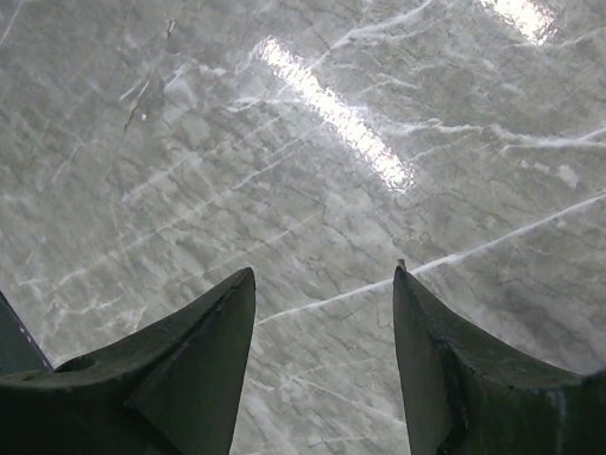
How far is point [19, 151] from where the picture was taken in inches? about 14.5 inches
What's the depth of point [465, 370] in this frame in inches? about 2.8 inches
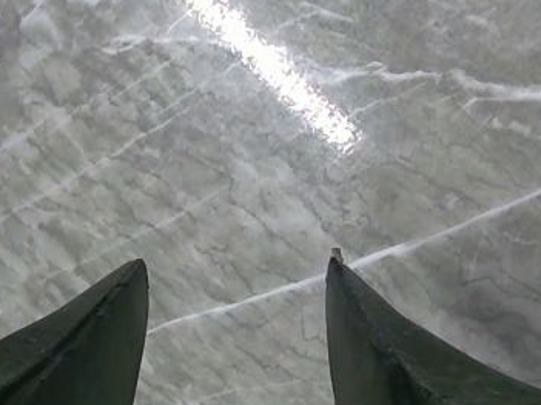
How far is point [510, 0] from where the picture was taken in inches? about 6.6 inches
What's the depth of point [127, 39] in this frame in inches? about 9.1 inches
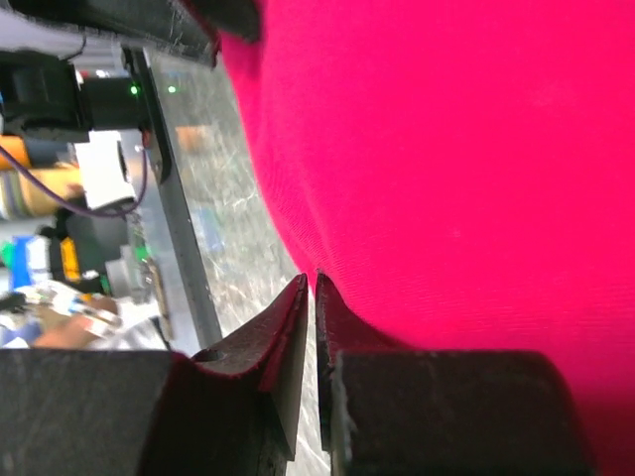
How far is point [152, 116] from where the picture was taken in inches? about 17.6 inches
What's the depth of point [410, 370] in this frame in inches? about 1.3 inches
